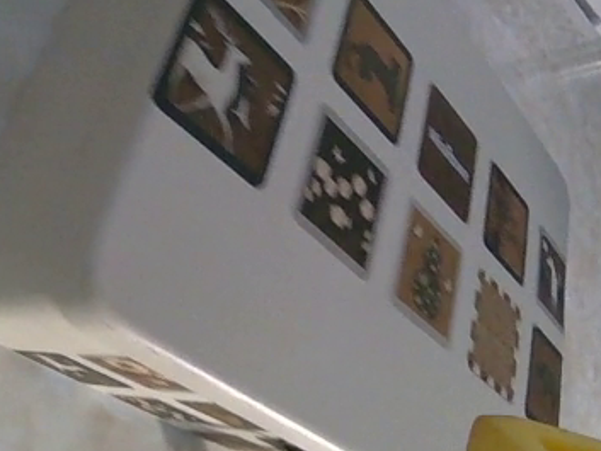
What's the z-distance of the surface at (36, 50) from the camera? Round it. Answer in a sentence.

In camera coordinates, the surface at (36, 50) has a depth of 21 centimeters.

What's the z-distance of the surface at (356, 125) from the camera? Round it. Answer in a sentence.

In camera coordinates, the surface at (356, 125) has a depth of 20 centimeters.

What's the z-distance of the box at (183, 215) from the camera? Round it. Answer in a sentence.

In camera coordinates, the box at (183, 215) has a depth of 15 centimeters.

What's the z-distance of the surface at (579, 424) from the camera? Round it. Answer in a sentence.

In camera coordinates, the surface at (579, 424) has a depth of 57 centimeters.

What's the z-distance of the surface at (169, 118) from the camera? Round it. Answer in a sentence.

In camera coordinates, the surface at (169, 118) has a depth of 15 centimeters.

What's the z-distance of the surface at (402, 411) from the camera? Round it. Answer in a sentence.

In camera coordinates, the surface at (402, 411) has a depth of 21 centimeters.

